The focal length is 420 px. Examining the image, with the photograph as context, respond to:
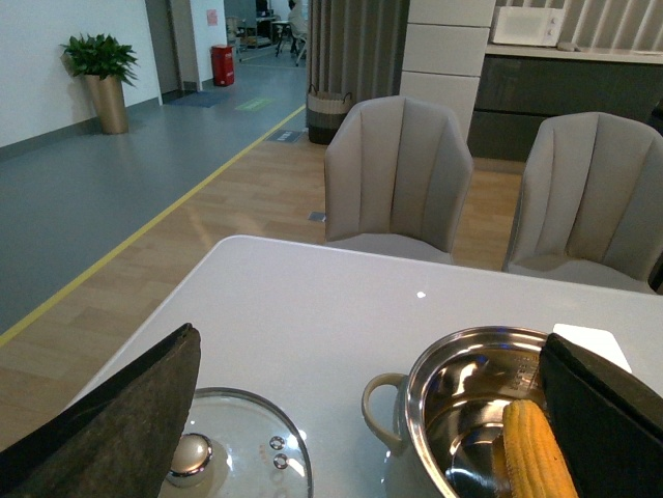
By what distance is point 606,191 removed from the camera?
1222 mm

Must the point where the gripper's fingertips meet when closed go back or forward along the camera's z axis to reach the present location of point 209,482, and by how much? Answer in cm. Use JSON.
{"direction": "forward", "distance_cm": 28.5}

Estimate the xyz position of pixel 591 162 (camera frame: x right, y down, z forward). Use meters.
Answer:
(0.770, -0.273, 1.212)

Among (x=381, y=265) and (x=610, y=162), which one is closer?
(x=381, y=265)

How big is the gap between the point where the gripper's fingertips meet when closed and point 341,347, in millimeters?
527

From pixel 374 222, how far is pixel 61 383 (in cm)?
128.9

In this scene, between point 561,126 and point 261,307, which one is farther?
point 561,126

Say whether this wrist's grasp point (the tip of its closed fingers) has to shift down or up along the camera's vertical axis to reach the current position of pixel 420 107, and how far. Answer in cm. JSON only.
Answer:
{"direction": "up", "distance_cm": 48.9}

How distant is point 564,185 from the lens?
1.24 metres

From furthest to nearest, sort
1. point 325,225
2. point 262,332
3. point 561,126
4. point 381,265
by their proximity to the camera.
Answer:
1. point 325,225
2. point 561,126
3. point 381,265
4. point 262,332

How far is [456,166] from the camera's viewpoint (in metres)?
1.28

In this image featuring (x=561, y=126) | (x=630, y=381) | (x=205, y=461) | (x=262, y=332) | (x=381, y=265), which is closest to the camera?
(x=630, y=381)

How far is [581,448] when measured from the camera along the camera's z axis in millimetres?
84

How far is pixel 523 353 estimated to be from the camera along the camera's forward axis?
0.43 meters

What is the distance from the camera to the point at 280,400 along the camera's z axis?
52.8 centimetres

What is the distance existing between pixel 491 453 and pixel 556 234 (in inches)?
43.81

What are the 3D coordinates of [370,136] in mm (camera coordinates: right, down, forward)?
(132, -393, 1372)

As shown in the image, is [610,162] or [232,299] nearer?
[232,299]

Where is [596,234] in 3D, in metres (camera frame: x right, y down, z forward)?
(0.844, -0.063, 1.303)

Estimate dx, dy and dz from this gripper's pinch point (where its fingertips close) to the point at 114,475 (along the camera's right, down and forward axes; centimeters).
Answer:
(-4.5, 1.5, -3.4)

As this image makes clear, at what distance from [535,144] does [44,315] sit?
80.57 inches

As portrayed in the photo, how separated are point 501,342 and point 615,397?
379 mm

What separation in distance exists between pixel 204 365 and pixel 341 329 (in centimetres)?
20.9

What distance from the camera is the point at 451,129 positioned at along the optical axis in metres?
1.27

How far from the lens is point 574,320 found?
0.68 meters

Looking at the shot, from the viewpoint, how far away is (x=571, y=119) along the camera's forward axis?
1.17 m

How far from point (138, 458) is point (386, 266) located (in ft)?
2.43
